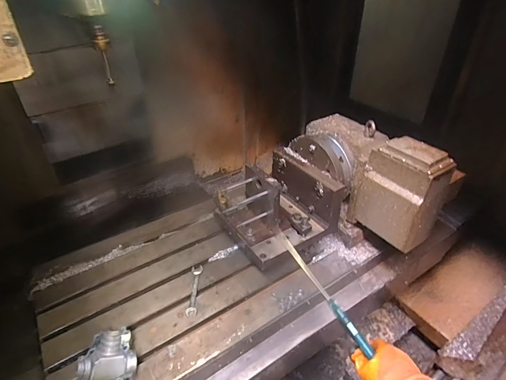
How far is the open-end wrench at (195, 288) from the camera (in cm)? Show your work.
Edges: (198, 265), (190, 316)
True span across the view: about 15.7 cm
Span in pixels = sqrt((198 - 190)^2 + (316 - 265)^2) = 52 px
Focal length: about 330 px
Depth = focal length * true span / span in pixels = 330 * 15.7 / 52 = 99.6 cm
